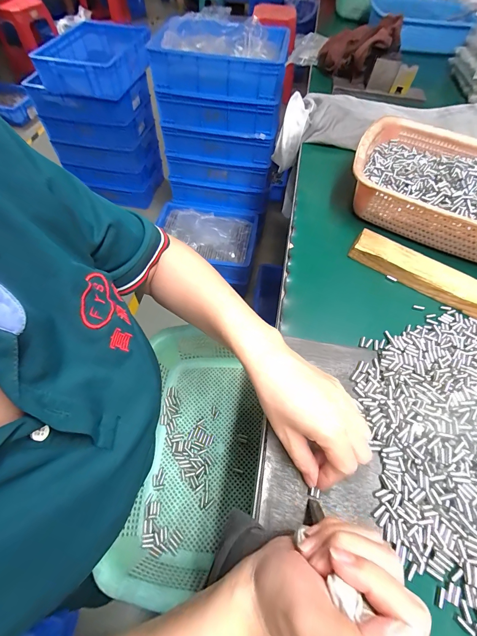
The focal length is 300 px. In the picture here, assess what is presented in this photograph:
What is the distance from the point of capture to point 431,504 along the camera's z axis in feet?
0.82

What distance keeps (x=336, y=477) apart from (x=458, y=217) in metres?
0.34

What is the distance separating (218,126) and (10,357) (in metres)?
1.01

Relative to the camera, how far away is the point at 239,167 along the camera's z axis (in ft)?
3.43

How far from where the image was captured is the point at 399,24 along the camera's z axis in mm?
581

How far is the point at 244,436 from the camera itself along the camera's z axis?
16.24 inches

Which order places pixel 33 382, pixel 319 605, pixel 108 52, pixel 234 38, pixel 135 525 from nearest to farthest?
pixel 319 605 < pixel 33 382 < pixel 135 525 < pixel 234 38 < pixel 108 52

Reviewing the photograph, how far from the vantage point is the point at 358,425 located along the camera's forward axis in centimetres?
24.6

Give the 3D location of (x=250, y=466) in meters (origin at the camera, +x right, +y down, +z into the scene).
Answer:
(0.015, 0.196, 0.392)

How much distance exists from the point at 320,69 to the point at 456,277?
2.068 ft

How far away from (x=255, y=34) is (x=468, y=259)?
2.787 ft

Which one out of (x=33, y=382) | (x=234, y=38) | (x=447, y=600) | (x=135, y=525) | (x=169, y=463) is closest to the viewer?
(x=33, y=382)

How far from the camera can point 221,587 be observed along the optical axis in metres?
0.19

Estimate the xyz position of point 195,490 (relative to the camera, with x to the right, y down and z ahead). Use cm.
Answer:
(-5.5, 21.8, 37.7)

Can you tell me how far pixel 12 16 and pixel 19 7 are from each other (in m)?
0.07

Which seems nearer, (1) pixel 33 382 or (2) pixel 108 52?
(1) pixel 33 382

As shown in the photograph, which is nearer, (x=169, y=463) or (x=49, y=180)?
(x=49, y=180)

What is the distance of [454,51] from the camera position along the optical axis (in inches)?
28.91

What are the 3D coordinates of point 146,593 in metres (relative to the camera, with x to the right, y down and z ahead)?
(-0.084, 0.252, 0.273)

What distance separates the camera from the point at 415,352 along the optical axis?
324 millimetres

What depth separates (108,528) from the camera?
0.22m

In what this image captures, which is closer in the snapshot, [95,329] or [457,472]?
[95,329]

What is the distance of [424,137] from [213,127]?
0.69 m
